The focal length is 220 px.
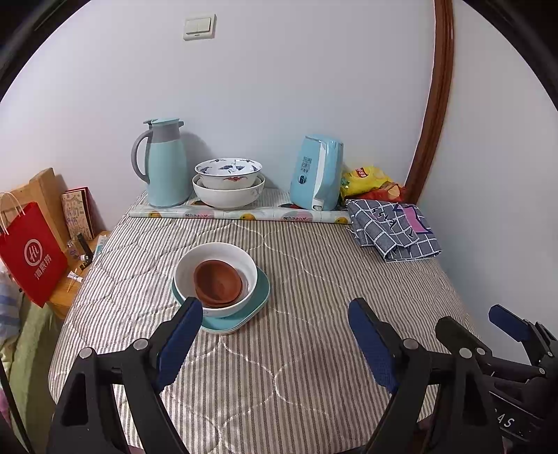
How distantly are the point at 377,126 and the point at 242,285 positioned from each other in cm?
65.6

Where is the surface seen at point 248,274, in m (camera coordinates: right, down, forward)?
(-0.041, 0.048, 0.323)

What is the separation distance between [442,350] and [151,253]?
63.5 cm

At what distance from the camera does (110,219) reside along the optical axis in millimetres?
672

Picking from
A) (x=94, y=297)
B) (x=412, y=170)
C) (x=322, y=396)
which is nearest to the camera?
(x=322, y=396)

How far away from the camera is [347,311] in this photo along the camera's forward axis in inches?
13.95

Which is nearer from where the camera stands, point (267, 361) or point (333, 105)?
point (267, 361)

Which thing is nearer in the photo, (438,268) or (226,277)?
(226,277)

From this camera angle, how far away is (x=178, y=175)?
510 millimetres

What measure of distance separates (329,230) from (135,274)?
46.3 centimetres

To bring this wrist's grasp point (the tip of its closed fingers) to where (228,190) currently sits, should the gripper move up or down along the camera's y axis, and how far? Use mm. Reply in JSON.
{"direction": "up", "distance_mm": 154}

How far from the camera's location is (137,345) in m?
0.069

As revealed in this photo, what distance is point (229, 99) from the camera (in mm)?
502

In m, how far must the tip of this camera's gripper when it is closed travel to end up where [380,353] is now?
0.073

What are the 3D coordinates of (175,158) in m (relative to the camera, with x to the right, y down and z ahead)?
(-0.259, -0.217, 0.480)

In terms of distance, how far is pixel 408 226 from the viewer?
517mm

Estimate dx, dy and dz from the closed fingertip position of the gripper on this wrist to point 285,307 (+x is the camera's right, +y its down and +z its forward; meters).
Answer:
(0.017, 0.074, 0.223)

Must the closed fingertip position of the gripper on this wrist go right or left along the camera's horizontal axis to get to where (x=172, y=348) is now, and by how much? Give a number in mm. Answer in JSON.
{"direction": "left", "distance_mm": 44}

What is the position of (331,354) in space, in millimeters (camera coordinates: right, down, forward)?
(85, 170, 289)

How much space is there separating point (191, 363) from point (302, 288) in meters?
0.234

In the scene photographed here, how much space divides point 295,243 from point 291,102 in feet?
1.355

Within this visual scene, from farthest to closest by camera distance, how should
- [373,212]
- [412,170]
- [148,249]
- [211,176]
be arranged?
[412,170]
[373,212]
[211,176]
[148,249]

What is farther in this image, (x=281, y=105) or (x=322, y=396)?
(x=281, y=105)

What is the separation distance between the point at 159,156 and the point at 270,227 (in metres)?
0.338

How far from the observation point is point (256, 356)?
279 millimetres

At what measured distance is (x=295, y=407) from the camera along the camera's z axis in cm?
22.4

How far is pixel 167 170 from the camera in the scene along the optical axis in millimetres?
481
